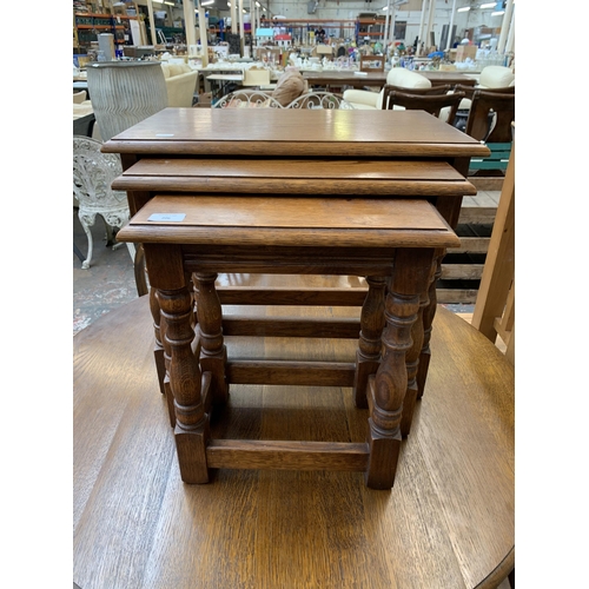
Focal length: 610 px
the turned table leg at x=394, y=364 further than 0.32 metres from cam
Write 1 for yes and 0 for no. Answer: 1
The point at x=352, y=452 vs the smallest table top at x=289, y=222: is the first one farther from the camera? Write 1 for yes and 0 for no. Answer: 1
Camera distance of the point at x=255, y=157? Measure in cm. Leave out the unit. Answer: 79.8
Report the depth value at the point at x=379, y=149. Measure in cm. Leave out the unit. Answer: 78.9
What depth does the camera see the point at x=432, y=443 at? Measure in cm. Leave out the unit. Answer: 91.6
